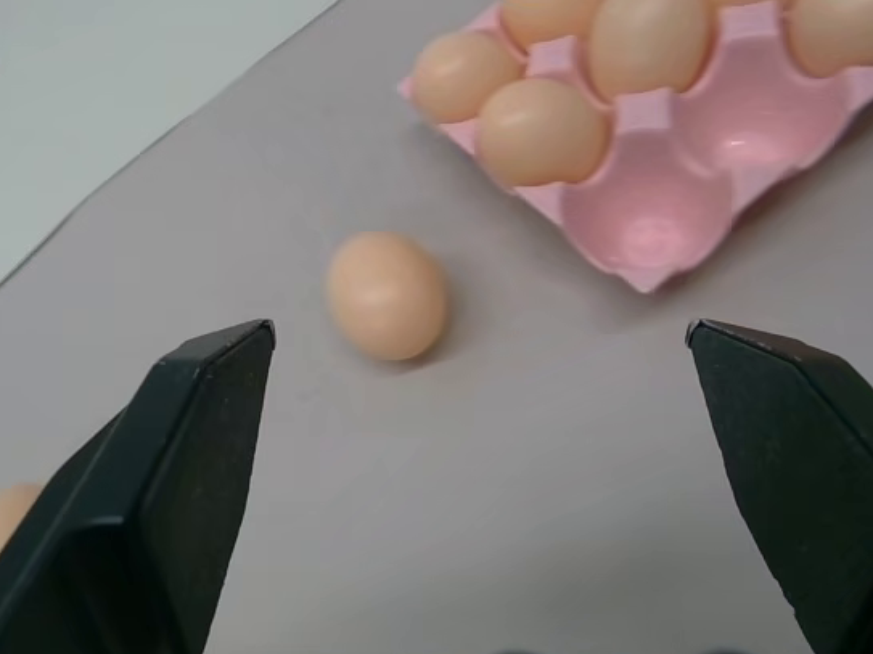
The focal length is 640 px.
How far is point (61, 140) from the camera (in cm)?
37.2
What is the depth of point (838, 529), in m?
0.07
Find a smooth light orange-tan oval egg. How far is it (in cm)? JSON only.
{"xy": [463, 66], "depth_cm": 23.1}
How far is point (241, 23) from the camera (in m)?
0.37
